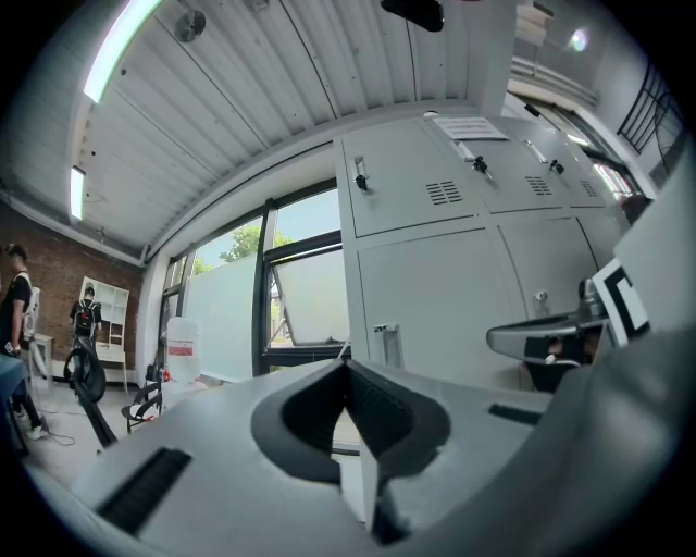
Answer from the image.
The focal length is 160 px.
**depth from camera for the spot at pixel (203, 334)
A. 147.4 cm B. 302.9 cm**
A

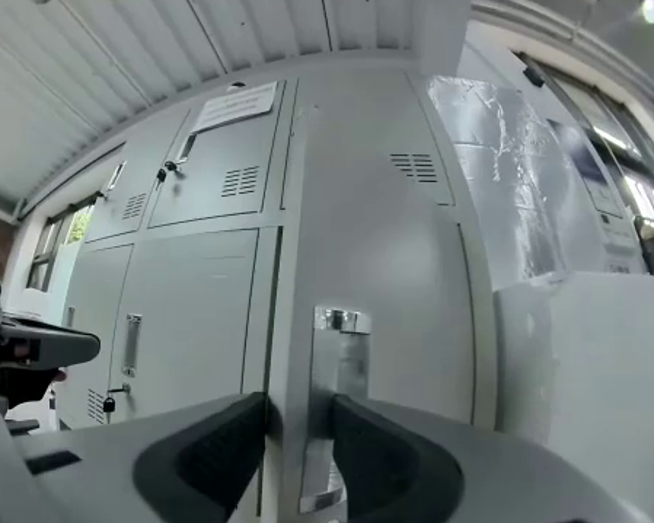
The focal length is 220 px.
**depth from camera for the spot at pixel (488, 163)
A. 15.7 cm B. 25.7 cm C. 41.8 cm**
C

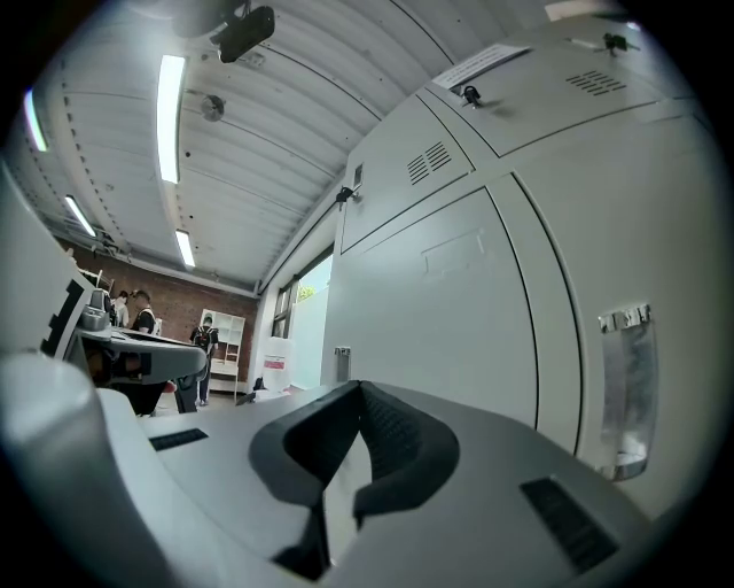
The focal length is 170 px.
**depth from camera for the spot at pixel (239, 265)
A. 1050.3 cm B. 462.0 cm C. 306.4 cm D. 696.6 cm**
C

